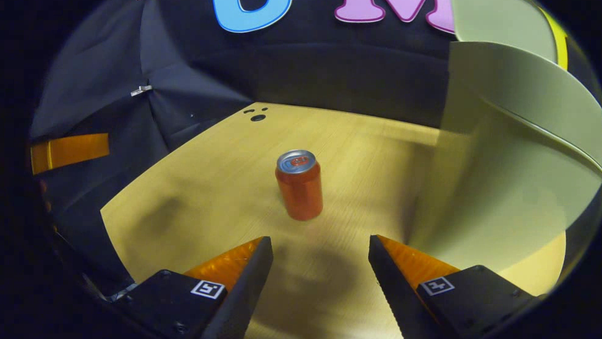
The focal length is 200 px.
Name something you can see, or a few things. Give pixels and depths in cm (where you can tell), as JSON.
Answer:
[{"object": "small orange-red aluminium pop can", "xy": [299, 185], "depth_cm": 26.7}, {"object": "pale wooden desktop", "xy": [214, 177], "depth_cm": 45.0}, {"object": "sage-green plastic garbage bin", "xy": [500, 177]}]

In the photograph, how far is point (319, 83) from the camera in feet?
1.809

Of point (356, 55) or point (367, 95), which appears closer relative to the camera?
point (356, 55)

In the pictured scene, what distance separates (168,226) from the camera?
0.340m

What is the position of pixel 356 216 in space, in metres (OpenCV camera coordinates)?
(0.093, 0.092, 0.318)

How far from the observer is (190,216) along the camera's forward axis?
357 millimetres

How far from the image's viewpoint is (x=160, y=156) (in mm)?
841

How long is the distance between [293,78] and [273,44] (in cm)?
15.0

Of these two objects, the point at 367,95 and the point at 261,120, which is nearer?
the point at 367,95

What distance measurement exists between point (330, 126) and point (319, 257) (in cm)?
41.9

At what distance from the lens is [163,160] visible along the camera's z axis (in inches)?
21.38

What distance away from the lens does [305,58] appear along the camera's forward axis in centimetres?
48.1

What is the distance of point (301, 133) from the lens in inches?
21.82

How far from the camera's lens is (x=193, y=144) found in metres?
0.605

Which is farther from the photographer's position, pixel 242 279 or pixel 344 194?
pixel 344 194

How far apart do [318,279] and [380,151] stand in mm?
348

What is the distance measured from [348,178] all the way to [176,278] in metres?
0.358

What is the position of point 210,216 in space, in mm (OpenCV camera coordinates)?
(-183, 109, 356)
